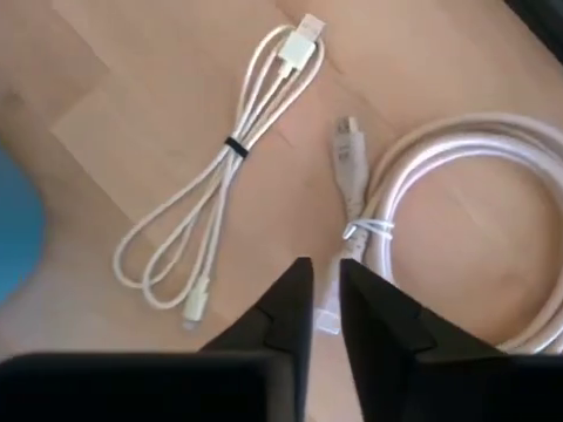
### Should you shift left or right to be lined up with the white coil at (495, 235)?
1) left
2) right
2)

### What is the projected distance from the fingertips to the white coil at (495, 235) along the approach direction?
1) 0.229 m
2) 0.067 m
3) 0.152 m
4) 0.101 m
4)

